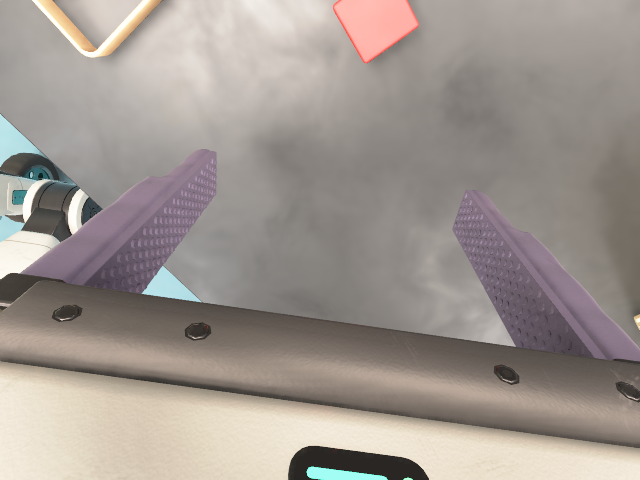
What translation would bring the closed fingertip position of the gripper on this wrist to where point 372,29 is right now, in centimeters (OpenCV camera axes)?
(2.0, -9.3, 1.3)

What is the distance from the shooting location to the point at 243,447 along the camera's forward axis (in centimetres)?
5.3

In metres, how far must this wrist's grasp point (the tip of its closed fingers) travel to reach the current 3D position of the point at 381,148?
0.09

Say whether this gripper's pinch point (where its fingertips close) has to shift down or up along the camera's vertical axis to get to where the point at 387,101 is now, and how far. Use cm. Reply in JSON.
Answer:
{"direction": "up", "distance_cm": 6.9}

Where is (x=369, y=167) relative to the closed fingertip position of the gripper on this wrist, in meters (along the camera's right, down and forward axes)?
(0.027, -0.028, 0.082)

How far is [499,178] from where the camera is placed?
288mm

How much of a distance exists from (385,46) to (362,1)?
2.6cm

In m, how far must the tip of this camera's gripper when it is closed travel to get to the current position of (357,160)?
0.09

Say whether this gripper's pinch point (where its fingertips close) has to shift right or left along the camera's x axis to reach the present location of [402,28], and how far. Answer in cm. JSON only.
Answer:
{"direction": "right", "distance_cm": 3.6}

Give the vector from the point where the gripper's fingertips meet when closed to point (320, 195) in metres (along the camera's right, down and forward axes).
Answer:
(-0.009, -0.009, 0.095)

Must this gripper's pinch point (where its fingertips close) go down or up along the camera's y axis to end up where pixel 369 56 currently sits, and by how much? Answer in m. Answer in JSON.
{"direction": "up", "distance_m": 0.081}

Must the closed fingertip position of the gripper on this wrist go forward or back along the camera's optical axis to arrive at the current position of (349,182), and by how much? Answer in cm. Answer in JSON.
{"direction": "forward", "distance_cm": 8.9}

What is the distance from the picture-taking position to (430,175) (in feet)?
0.95

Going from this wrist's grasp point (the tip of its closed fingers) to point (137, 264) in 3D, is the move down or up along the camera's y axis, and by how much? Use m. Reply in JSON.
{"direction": "down", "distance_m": 0.033}

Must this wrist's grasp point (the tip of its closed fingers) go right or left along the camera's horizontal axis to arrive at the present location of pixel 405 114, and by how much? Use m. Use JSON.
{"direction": "right", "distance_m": 0.049}

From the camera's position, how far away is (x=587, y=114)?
26.4 centimetres

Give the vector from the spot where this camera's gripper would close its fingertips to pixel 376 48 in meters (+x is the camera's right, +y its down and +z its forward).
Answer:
(0.023, -0.084, 0.018)

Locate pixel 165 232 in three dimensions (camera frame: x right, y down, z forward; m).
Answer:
(-0.057, -0.003, 0.145)

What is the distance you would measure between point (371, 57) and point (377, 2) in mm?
27

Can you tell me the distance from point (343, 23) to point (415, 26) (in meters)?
0.04
